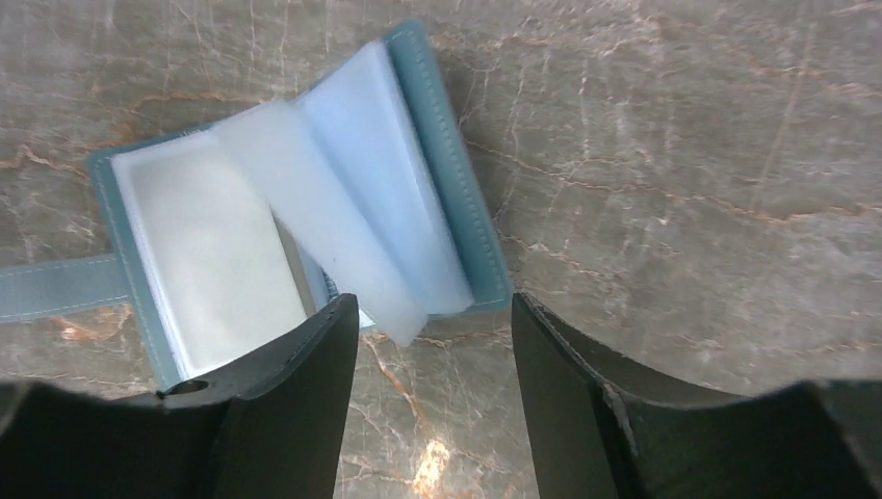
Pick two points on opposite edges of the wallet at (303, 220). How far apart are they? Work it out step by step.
Actual size ≈ 17.5 cm
Endpoints: (48, 315), (468, 159)
Size in the image = √((468 − 48)² + (315 − 159)²) = 448 px
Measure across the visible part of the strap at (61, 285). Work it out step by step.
Actual size ≈ 2.1 cm
Endpoints: (58, 261), (65, 313)
Size in the image = √((65 − 58)² + (313 − 261)²) = 52 px
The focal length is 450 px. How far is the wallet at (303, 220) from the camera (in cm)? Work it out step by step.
Distance = focal length × actual size ÷ size in the image = 450 × 17.5 ÷ 448 = 17.6 cm
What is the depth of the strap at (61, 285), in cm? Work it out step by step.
Distance = focal length × actual size ÷ size in the image = 450 × 2.1 ÷ 52 = 18.2 cm
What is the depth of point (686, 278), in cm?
19.3
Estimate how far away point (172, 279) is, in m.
0.183
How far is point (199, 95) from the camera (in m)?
0.194
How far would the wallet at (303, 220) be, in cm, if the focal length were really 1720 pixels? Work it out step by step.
Distance = focal length × actual size ÷ size in the image = 1720 × 17.5 ÷ 448 = 67.2 cm
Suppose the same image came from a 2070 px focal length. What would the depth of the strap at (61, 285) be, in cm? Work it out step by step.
Distance = focal length × actual size ÷ size in the image = 2070 × 2.1 ÷ 52 = 83.6 cm
